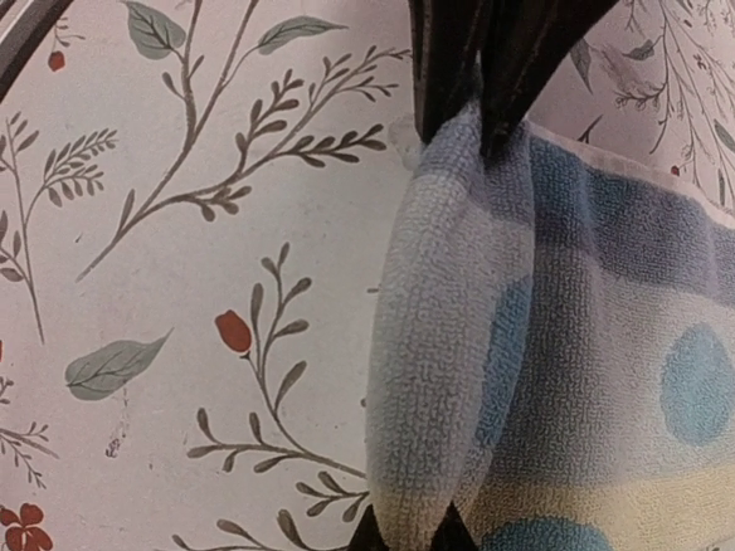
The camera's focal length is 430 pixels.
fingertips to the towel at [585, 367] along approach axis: 3.2 cm.
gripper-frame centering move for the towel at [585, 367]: 5.0 cm to the right, then 2.1 cm up.
